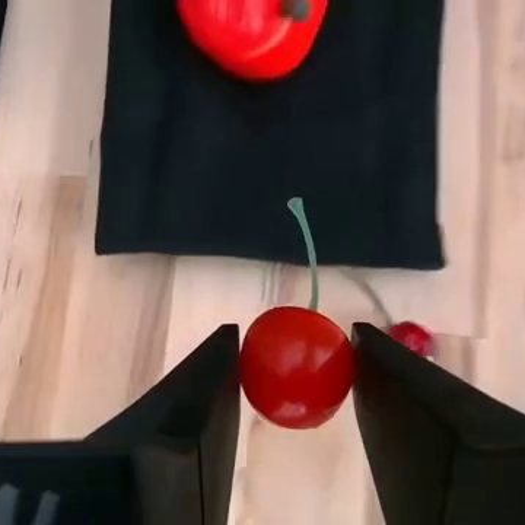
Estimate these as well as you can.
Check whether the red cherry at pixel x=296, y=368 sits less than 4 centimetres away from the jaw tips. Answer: Yes
